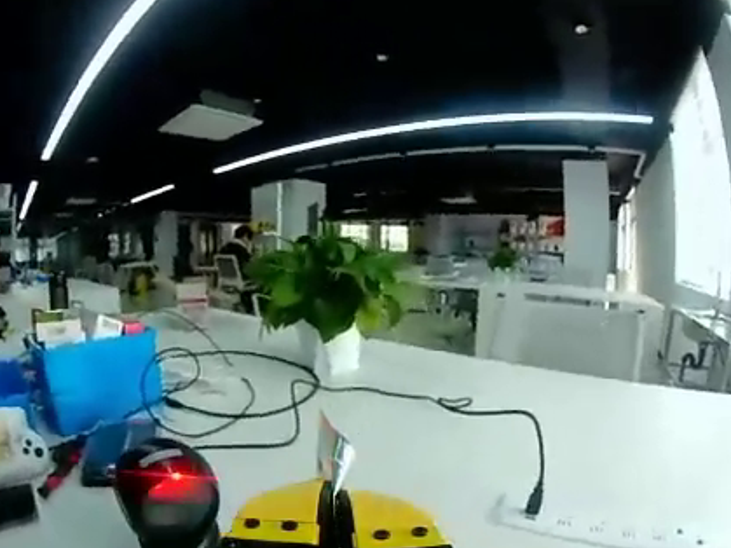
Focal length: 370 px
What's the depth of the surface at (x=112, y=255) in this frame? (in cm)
487.7cm.
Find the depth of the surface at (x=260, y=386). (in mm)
711mm.
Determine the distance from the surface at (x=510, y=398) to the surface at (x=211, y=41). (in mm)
3084mm.
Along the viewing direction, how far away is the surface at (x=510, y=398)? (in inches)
26.2in.
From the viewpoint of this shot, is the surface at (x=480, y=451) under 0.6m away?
Yes.
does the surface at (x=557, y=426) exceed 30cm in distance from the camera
Yes.
